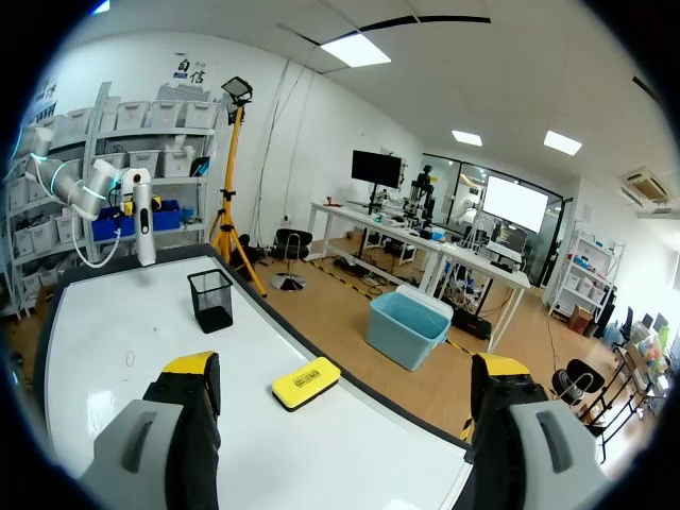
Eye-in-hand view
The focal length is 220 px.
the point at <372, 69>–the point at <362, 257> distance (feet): 8.9
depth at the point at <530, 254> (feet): 13.8
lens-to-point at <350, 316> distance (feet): 6.2
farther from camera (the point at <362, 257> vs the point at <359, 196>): point at <359, 196>
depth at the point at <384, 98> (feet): 9.8
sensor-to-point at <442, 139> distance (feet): 14.4
